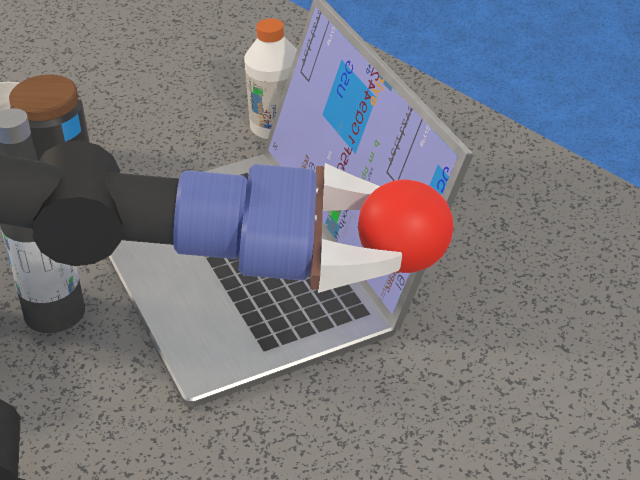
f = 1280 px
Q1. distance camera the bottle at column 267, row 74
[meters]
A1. 1.41 meters or so.

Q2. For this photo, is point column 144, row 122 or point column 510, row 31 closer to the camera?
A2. Point column 144, row 122 is nearer.

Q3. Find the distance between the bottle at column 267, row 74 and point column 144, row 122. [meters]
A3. Roughly 0.18 meters in a straight line.

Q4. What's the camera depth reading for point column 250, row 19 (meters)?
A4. Roughly 1.68 meters from the viewpoint.

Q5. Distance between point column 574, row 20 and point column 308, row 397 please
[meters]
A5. ~2.12 meters

